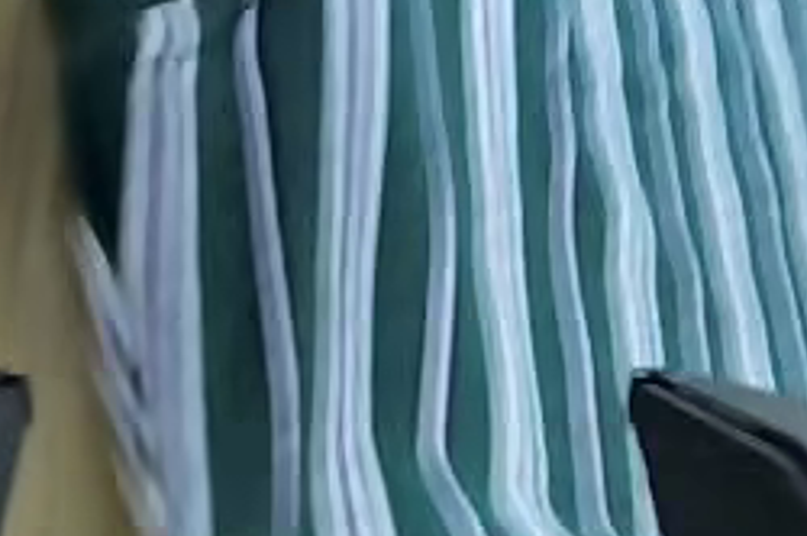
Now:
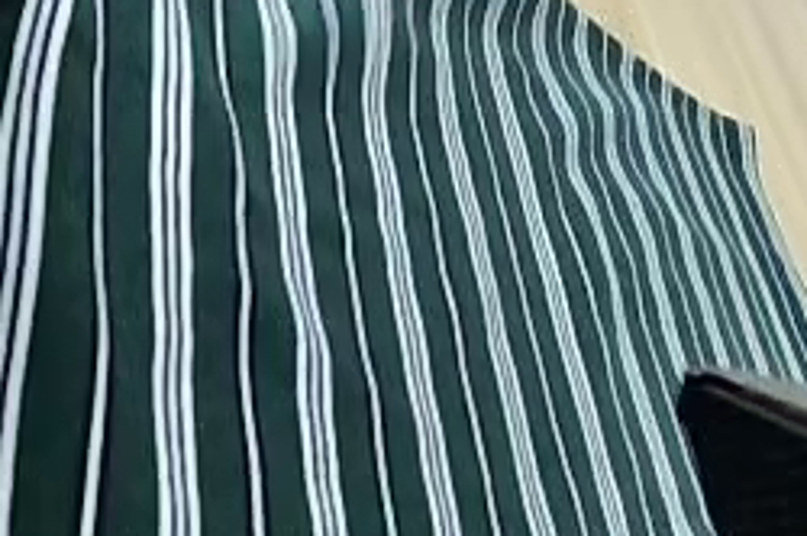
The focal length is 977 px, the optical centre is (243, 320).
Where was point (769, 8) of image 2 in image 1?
out of view
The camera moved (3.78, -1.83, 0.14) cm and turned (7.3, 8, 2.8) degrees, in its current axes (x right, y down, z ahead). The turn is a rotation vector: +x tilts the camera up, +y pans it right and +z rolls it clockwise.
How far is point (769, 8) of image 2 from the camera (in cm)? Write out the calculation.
Same point in image 1: out of view, so can't triangulate
Depth by eye ~ 59.8 cm
